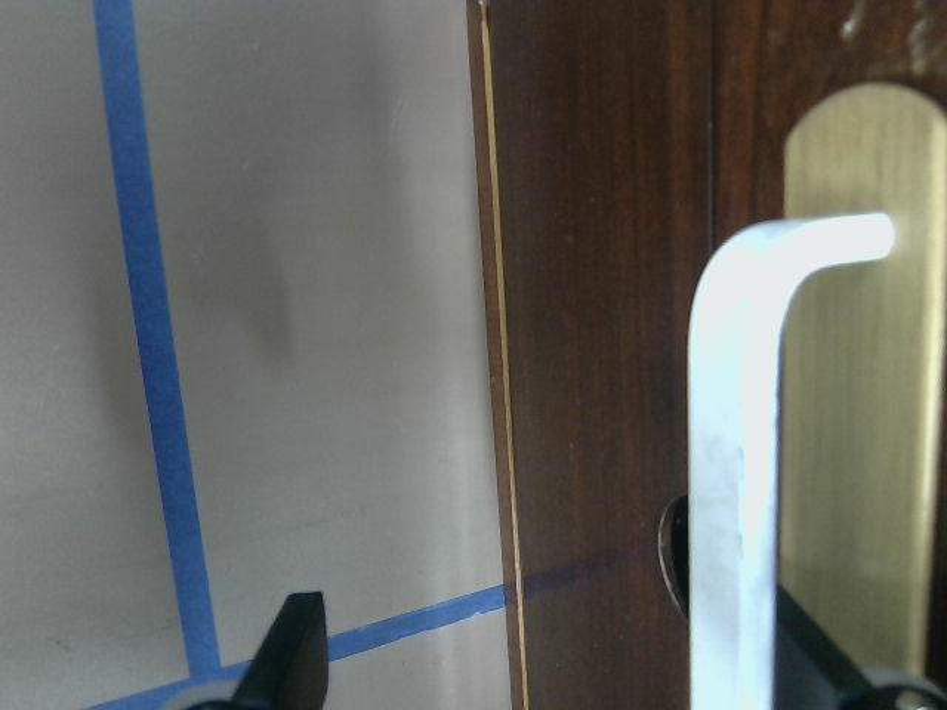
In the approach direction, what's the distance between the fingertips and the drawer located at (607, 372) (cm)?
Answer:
The drawer located at (607, 372): 4.1 centimeters.
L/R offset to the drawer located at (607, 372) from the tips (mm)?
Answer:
It's 24 millimeters right.
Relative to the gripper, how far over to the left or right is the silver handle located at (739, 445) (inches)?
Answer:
For the silver handle located at (739, 445): 1.1 inches right.
